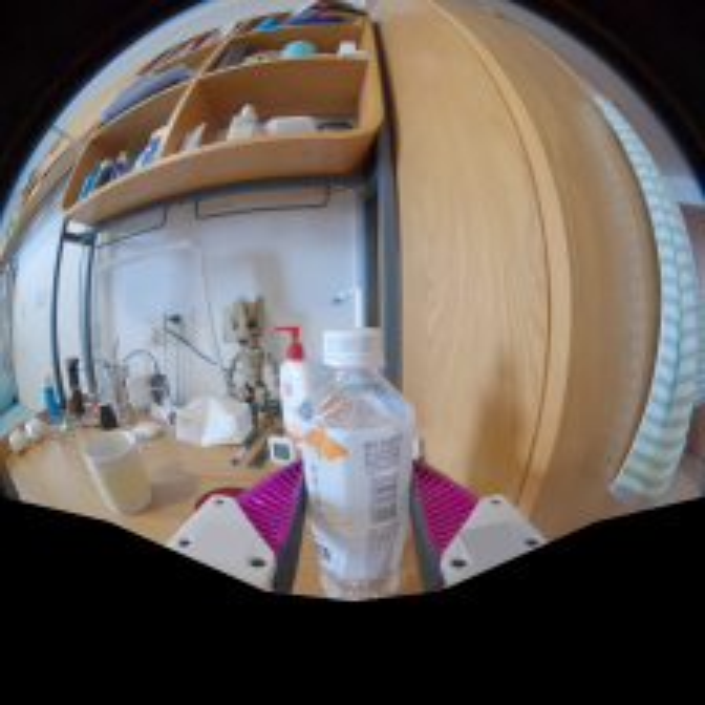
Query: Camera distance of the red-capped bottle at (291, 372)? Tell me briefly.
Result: It's roughly 40.8 centimetres from the lens.
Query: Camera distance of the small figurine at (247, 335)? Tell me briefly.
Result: It's roughly 46.0 centimetres from the lens.
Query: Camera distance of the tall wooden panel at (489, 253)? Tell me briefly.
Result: It's roughly 20.1 centimetres from the lens.
